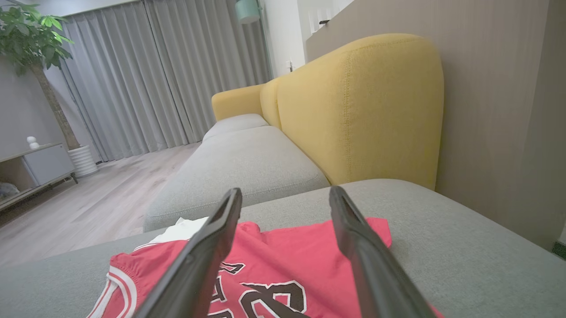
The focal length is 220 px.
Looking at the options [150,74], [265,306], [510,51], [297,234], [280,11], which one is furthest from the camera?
[150,74]

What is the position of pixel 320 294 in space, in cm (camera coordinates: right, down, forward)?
(3.8, 12.1, 22.1)

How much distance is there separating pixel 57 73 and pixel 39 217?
2.37 m

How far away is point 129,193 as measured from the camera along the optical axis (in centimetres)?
180.3

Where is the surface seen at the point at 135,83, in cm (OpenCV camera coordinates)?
(-215.9, -135.8, 311.3)

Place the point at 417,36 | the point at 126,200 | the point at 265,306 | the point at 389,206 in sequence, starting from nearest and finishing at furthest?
the point at 265,306 → the point at 389,206 → the point at 417,36 → the point at 126,200

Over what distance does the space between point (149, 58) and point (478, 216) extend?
3.92 meters

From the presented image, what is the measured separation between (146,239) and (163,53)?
3.57 meters

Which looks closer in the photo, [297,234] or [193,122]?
[297,234]

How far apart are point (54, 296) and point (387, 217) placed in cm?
50.7

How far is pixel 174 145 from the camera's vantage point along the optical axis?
11.517 feet

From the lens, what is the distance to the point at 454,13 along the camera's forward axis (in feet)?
1.69

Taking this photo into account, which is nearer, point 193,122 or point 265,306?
point 265,306

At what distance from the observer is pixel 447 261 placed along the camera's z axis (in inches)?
9.98

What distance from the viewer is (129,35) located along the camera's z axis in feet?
9.55

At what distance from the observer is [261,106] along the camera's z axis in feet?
8.80

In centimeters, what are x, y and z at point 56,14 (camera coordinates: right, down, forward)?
(-298.1, -213.6, 263.5)

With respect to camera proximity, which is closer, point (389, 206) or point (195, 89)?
point (389, 206)

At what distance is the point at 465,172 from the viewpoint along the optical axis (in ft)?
1.92

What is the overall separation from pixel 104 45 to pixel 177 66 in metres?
0.99

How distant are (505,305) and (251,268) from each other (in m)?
0.27

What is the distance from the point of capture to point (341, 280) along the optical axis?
0.764 feet

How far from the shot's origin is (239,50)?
10.590 feet
